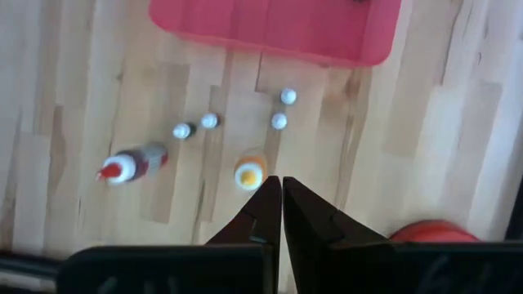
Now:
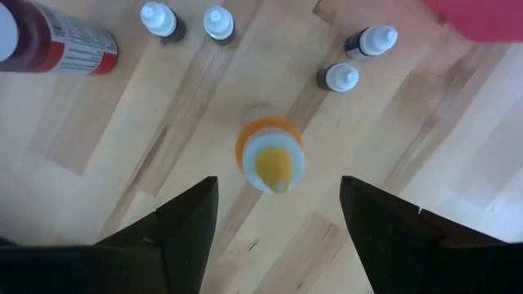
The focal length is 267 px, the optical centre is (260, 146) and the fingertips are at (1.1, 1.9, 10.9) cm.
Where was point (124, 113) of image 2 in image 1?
[180, 182]
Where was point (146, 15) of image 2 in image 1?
[176, 133]
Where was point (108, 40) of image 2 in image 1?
[162, 150]
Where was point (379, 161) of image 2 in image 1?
[330, 153]
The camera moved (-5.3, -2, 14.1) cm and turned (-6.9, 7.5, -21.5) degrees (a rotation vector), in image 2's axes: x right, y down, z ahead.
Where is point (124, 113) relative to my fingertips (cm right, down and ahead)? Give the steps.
Match in image 1: (180, 182)
Lens distortion: small
Corrected for the turn = (180, 182) rotated by (6.9, -7.5, 21.5) degrees = (139, 111)
Shift in x = 139 - 124 = 15 px
Pixels from centre = 139 - 260 = -121 px
Depth = (focal length · move right - pixels from centre · move ahead) / shift = (267 · (-5.3) - (-121) · 14.1) / 15 = (-1415.1 - (-1706.1)) / 15 = 291 / 15 = 19.4 cm
Right of the camera = (x - centre x) · depth / focal length = (124 - 260) · 19.4 / 267 = -9.9 cm
Down from the camera = (y - centre y) · depth / focal length = (113 - 146) · 19.4 / 267 = -2.4 cm
Offset = (right, down, depth) - fingertips = (-9.9, -2.4, 19.4) - (1.1, 1.9, 10.9) = (-11.0, -4.3, 8.5) cm
If I closed now, would that point be between the fingertips? no
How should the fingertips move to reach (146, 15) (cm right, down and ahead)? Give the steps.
Match in image 1: (176, 133)
Lens distortion: small
Corrected for the turn = (176, 133) rotated by (6.9, -7.5, 21.5) degrees = (152, 61)
Shift in y = 61 - 15 = 46 px
Pixels from centre = 61 - 146 = -85 px
Depth = (focal length · move down - pixels from centre · move ahead) / shift = (267 · (-2) - (-85) · 14.1) / 46 = (-534 - (-1198.5)) / 46 = 664.5 / 46 = 14.4 cm
Right of the camera = (x - centre x) · depth / focal length = (146 - 260) · 14.4 / 267 = -6.1 cm
Down from the camera = (y - centre y) · depth / focal length = (15 - 146) · 14.4 / 267 = -7.1 cm
Offset = (right, down, depth) - fingertips = (-6.1, -7.1, 14.4) - (1.1, 1.9, 10.9) = (-7.2, -9.0, 3.5) cm
If I closed now, would that point be between the fingertips? no
